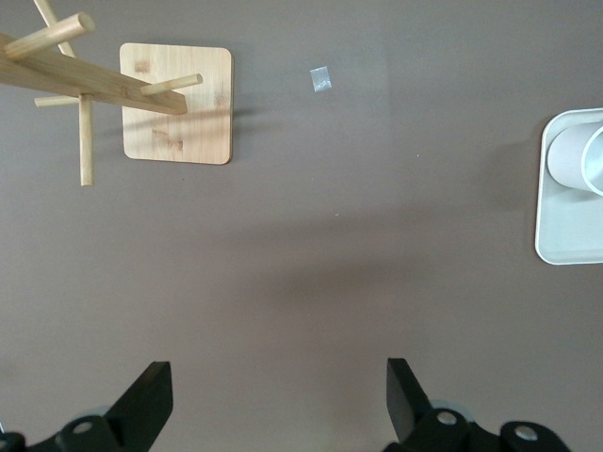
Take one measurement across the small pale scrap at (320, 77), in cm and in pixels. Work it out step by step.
Physical size ≈ 3.2 cm
Edges: (318, 67), (323, 90)
Apparent size = √((323 − 318)² + (90 − 67)²) = 24 px
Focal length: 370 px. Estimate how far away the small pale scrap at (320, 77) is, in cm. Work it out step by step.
Depth = focal length × physical size ÷ apparent size = 370 × 3.2 ÷ 24 = 49.3 cm
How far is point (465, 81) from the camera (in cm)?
49.6
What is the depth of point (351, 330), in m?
0.589
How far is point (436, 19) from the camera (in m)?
0.481
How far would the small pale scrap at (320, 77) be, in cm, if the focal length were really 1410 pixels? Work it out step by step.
Depth = focal length × physical size ÷ apparent size = 1410 × 3.2 ÷ 24 = 188.0 cm
